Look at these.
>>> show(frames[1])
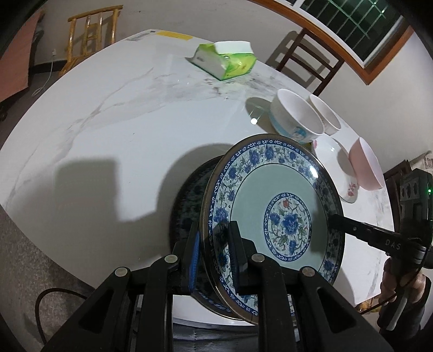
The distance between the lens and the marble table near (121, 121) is 19 cm.
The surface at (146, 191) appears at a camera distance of 17 cm.
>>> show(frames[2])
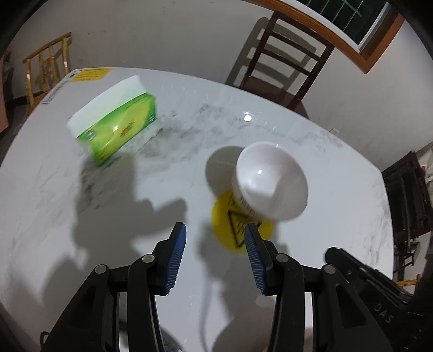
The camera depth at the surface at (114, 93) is 18 cm.
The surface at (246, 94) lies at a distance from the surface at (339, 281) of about 42 cm.
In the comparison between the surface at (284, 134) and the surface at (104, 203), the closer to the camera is the surface at (104, 203).
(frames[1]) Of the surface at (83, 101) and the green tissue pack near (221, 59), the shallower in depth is the surface at (83, 101).
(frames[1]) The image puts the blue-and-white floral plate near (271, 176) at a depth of 16 cm.
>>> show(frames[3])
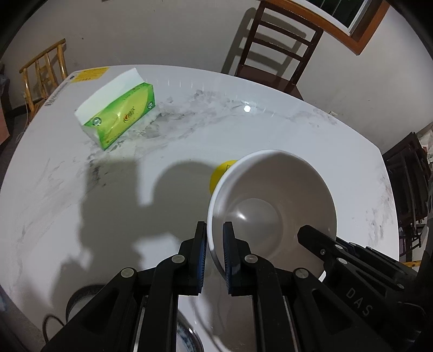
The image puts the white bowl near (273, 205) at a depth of 16 cm.
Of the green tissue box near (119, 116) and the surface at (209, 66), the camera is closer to the green tissue box near (119, 116).
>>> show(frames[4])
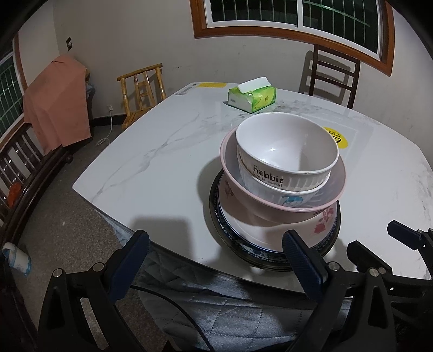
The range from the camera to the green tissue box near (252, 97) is 40 cm.
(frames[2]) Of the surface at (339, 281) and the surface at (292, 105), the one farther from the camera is the surface at (292, 105).
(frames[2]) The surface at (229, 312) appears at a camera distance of 17 cm.
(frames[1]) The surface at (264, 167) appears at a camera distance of 16 cm.
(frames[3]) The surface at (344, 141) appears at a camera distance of 38 cm.
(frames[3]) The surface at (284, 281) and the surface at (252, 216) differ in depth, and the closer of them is the surface at (284, 281).
